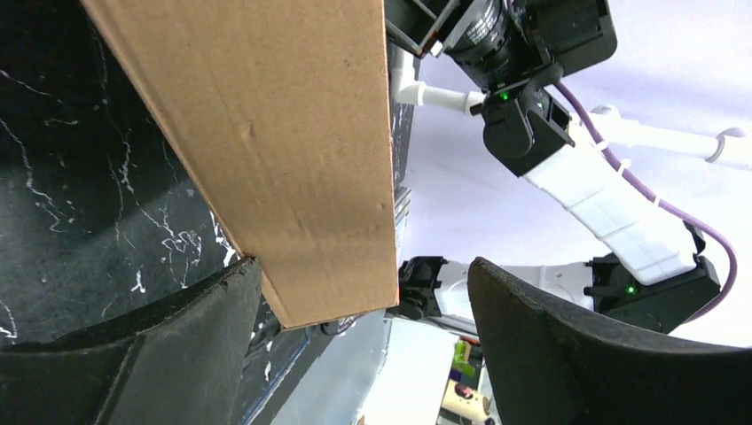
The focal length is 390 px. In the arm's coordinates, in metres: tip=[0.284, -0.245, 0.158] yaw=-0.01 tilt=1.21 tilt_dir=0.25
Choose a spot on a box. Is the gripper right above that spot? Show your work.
Box: at (257, 74)
Spot straight below the gripper: (349, 257)
Offset right in the picture ≈ -0.021 m
Offset up in the picture ≈ 0.075 m
Picture right, in the arm's axes = (cos(yaw), sin(yaw)) = (cos(-0.01), sin(-0.01)) = (1.000, -0.010)
Picture up, in the arm's axes = (-sin(yaw), cos(yaw)) = (0.010, 1.000)
Move = offset right × picture right + offset up × picture up = -0.021 × (1.000, -0.010) + 0.075 × (0.010, 1.000) = (-0.020, 0.075) m
Goal = tip + move = (0.284, -0.245) + (-0.020, 0.075) = (0.264, -0.170) m
Distance to move = √((-0.020)² + 0.075²) = 0.078 m
Lined up (within 0.02 m)? 0.078 ≥ 0.02, so no
